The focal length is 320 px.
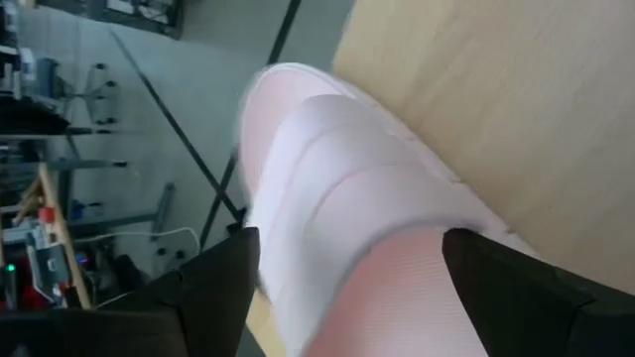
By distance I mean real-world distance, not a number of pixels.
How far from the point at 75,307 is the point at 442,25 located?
212.7 centimetres

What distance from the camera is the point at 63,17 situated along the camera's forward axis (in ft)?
13.639

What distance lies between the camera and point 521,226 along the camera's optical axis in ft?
0.801

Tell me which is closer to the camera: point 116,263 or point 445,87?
point 445,87

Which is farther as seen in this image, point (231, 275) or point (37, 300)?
point (37, 300)

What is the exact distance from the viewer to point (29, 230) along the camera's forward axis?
7.418 ft

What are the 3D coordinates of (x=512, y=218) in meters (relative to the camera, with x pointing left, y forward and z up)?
(-0.149, 0.248, -0.029)

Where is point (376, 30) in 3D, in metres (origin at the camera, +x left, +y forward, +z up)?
(-0.055, 0.311, 0.147)

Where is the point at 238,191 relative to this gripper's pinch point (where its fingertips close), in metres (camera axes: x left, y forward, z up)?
(0.509, 1.859, -0.044)

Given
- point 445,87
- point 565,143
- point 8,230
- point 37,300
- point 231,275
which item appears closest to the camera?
point 231,275

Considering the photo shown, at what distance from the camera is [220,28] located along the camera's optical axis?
1.950 metres

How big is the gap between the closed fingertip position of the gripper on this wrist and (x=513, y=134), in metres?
0.200

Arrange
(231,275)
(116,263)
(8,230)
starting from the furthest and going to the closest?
(8,230), (116,263), (231,275)

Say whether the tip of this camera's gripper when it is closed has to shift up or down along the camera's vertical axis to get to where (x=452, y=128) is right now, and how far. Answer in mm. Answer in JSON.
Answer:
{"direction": "up", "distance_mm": 64}

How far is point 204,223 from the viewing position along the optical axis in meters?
2.277

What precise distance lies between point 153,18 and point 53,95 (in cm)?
165.2

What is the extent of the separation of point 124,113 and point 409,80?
3.508 metres

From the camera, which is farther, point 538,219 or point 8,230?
point 8,230

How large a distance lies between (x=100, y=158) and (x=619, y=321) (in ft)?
14.090

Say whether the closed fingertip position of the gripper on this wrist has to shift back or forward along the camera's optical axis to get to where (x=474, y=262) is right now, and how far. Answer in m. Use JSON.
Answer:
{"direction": "back", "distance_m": 0.022}

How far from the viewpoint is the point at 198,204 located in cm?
231.1

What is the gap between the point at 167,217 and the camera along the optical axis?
8.801 feet

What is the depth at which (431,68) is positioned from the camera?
0.918ft

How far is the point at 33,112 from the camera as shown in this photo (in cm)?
288.6

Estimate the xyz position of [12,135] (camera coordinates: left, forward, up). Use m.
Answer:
(2.782, 2.874, 0.418)

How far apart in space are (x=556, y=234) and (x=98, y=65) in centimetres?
436.2

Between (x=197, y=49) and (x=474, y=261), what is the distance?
2407 mm
